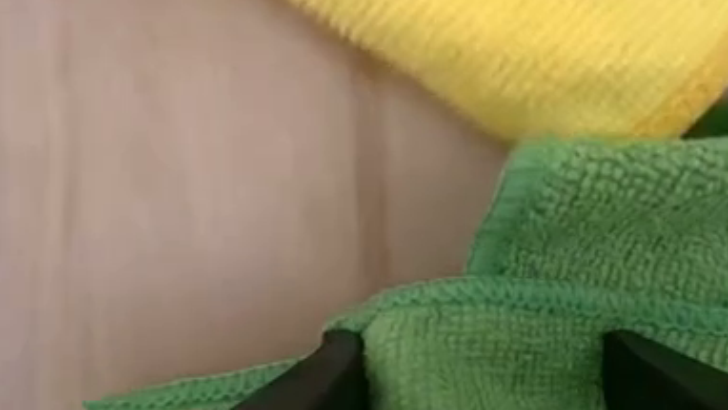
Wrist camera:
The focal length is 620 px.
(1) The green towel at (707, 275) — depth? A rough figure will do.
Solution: approximately 4 in
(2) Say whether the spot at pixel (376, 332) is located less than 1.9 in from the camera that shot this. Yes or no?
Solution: no
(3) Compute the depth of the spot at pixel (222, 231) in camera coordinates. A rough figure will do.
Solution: approximately 4 in
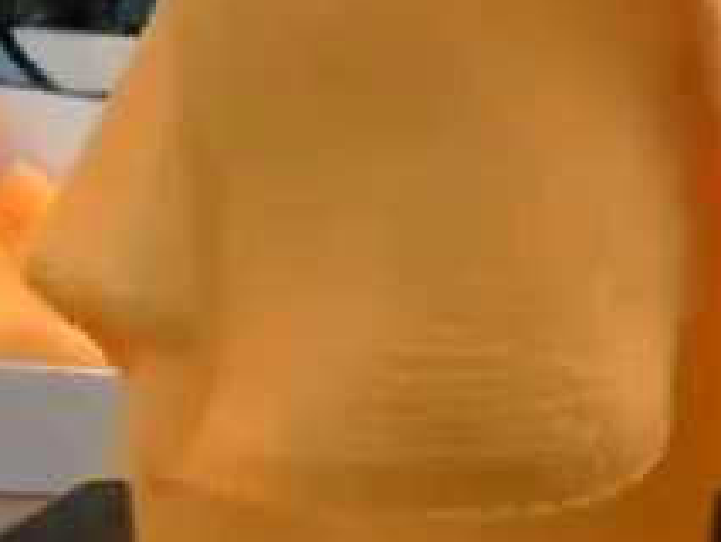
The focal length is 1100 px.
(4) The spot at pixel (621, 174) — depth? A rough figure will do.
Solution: approximately 5 in
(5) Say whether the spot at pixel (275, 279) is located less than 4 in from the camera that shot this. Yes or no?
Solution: no
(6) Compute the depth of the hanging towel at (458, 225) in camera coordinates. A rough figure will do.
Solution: approximately 4 in
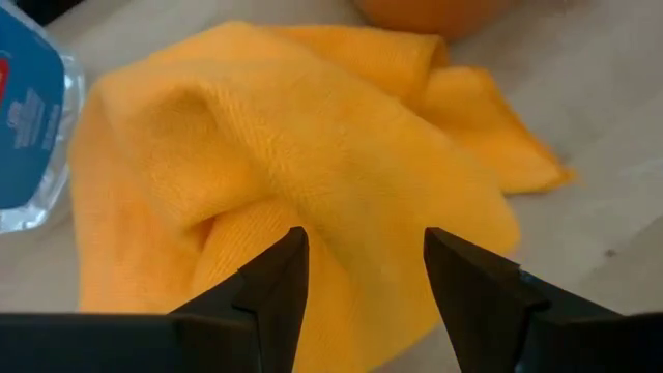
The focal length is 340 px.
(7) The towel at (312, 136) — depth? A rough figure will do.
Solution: approximately 5 in
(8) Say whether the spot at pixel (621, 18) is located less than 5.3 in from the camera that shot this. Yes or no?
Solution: no
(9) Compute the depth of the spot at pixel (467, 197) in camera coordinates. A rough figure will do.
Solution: approximately 6 in
